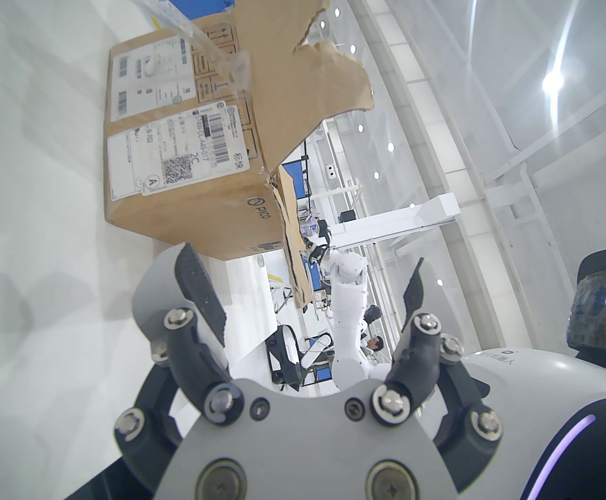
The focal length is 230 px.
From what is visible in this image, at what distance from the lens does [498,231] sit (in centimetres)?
453.9

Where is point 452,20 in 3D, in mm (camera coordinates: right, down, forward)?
(2815, -4525, 3958)

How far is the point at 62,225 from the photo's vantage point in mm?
165

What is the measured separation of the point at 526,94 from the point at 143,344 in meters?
5.579

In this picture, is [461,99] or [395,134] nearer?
[461,99]

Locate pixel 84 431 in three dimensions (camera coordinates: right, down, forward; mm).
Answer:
(-156, 125, 140)

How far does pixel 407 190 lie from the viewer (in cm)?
579.0

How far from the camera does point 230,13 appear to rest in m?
0.236

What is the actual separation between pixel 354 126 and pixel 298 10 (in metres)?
7.947

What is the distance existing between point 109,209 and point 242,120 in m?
0.155

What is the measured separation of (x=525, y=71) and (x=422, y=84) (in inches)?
89.45

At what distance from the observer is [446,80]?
4687 mm

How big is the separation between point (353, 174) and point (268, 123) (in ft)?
23.924

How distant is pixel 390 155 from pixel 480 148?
82.91 inches

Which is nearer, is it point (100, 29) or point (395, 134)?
point (100, 29)

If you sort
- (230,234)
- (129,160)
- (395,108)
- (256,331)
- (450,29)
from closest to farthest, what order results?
(129,160) < (230,234) < (256,331) < (450,29) < (395,108)

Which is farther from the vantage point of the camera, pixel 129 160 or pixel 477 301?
pixel 477 301

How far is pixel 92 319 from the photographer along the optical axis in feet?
0.564

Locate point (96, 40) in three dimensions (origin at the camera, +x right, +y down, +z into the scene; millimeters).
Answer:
(-244, -241, 228)

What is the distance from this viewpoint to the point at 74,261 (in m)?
0.169

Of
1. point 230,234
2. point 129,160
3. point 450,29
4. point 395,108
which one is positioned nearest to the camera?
point 129,160

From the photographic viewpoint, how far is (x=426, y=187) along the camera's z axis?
17.787 ft

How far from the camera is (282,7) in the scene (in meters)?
0.187
